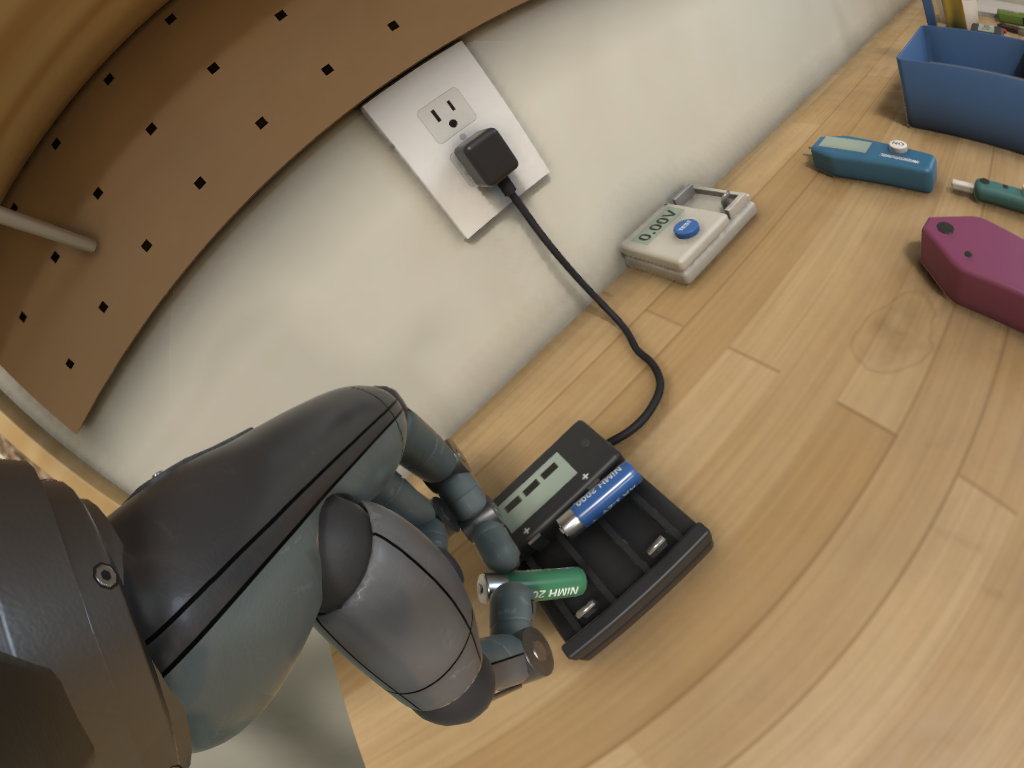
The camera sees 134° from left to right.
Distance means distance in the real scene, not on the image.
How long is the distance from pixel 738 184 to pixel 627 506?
13.49 inches

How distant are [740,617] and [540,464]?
0.142 meters

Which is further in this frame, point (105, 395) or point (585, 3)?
point (585, 3)

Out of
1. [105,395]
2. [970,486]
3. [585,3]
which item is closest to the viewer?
[970,486]

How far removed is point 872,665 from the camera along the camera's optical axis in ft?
0.370

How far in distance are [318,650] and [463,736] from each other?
30.9cm

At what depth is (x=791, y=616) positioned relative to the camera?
0.150 m

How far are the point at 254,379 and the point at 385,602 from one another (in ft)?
0.822

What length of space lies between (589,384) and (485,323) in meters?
0.093

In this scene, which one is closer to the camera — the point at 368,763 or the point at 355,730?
the point at 368,763

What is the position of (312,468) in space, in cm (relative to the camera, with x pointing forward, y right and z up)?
(8.2, -4.1, -1.7)

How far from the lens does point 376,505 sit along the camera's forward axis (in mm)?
91

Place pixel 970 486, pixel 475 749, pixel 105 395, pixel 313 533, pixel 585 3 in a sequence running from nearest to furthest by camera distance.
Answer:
pixel 313 533 < pixel 970 486 < pixel 475 749 < pixel 105 395 < pixel 585 3

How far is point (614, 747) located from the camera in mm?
153

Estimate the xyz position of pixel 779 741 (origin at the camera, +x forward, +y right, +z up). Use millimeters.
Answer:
(116, 114, -152)

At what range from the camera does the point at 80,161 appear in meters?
0.141

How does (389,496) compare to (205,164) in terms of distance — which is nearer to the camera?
(389,496)

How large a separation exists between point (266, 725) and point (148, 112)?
72.1 centimetres

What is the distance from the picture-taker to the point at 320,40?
0.605 ft

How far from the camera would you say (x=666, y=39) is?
11.53 inches

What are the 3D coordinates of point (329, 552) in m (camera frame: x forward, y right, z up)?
(0.074, -0.035, -0.032)

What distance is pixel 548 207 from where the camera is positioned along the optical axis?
0.319 metres

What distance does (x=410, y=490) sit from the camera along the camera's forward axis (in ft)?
0.549
